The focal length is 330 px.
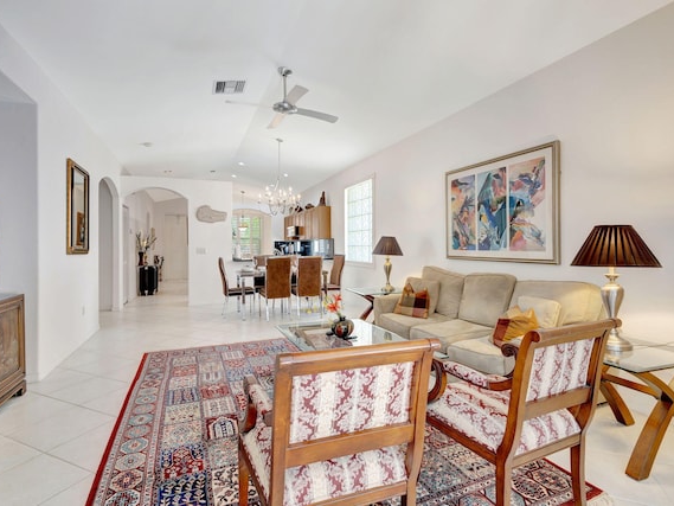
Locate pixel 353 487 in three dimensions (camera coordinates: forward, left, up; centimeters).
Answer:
(110, -5, -77)

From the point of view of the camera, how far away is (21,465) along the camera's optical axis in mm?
1765

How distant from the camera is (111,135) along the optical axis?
469 centimetres

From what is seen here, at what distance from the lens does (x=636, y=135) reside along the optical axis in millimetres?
2429

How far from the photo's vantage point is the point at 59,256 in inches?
130

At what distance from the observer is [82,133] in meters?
3.94

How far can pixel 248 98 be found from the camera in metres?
4.28

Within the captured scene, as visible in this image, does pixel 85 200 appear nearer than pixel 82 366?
No

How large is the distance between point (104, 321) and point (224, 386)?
3.70 meters

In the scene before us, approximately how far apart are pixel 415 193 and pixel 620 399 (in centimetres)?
315

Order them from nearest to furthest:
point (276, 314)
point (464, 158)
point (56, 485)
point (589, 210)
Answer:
point (56, 485) → point (589, 210) → point (464, 158) → point (276, 314)

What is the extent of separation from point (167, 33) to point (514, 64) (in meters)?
2.97

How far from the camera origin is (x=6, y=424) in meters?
2.15

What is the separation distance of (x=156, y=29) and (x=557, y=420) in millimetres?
3636

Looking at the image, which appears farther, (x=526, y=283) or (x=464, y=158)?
(x=464, y=158)

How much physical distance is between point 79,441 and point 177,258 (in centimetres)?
1031

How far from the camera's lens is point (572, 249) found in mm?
2839

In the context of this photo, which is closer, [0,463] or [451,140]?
[0,463]

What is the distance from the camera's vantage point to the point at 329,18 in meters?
2.70

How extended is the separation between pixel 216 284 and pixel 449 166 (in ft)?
17.3

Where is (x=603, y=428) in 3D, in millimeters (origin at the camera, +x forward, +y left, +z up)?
(2284, -1778, -1173)

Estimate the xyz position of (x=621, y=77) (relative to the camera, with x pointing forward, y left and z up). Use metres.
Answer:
(2.49, -2.07, 1.28)

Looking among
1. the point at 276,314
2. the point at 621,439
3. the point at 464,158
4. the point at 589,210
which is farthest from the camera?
the point at 276,314
